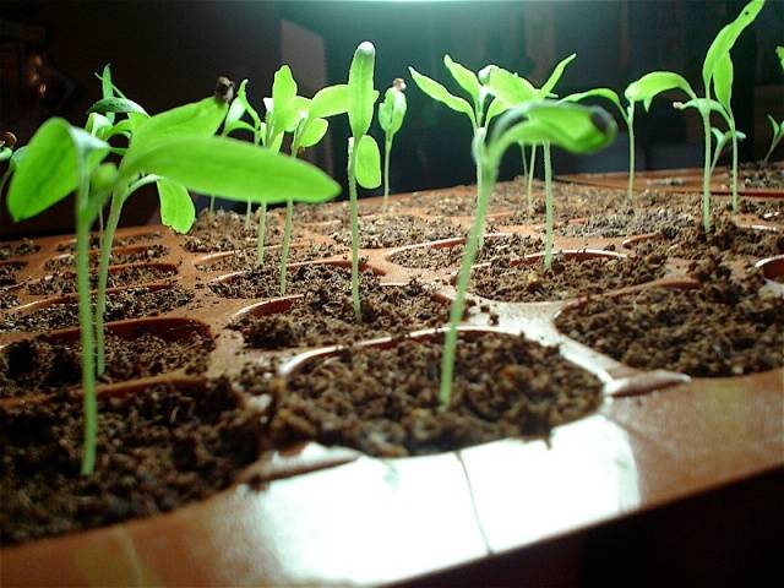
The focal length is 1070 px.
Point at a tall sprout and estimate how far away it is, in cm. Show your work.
Location: (490, 156)
Edge pixels: (439, 401), (559, 104)
Size in the image = sqrt((559 - 439)^2 + (401 - 104)^2) = 320 px
Real size: about 4.4 cm
Depth = focal length * real size / size in the image = 1070 * 4.4 / 320 = 14.7 cm
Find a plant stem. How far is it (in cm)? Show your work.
Location: (86, 326)
Edge pixels: (81, 179), (91, 473)
Size in the image = sqrt((91 - 81)^2 + (473 - 179)^2) = 294 px
Real size: about 4.2 cm
Depth = focal length * real size / size in the image = 1070 * 4.2 / 294 = 15.3 cm
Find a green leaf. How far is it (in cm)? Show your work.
Location: (232, 169)
Edge pixels: (129, 152), (339, 186)
Size in the image = sqrt((339 - 129)^2 + (186 - 152)^2) = 213 px
Real size: about 2.8 cm
Depth = focal length * real size / size in the image = 1070 * 2.8 / 213 = 14.1 cm
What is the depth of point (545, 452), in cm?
14.4
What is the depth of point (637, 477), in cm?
13.4
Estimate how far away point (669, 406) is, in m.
0.154
